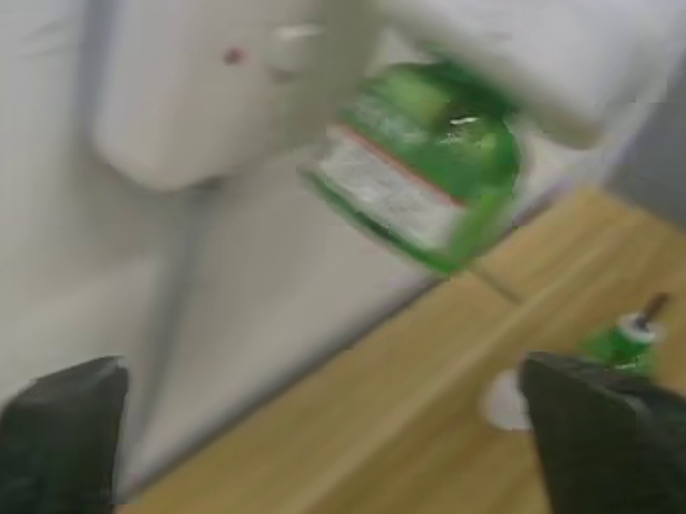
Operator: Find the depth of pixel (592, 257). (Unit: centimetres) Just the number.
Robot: 59.6
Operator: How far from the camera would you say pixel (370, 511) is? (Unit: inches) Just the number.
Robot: 13.8
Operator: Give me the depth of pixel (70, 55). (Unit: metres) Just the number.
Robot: 0.175
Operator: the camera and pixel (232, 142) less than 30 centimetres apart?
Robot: Yes
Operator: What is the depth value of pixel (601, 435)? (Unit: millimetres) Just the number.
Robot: 81
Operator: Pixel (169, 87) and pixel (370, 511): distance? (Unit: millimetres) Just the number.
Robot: 246
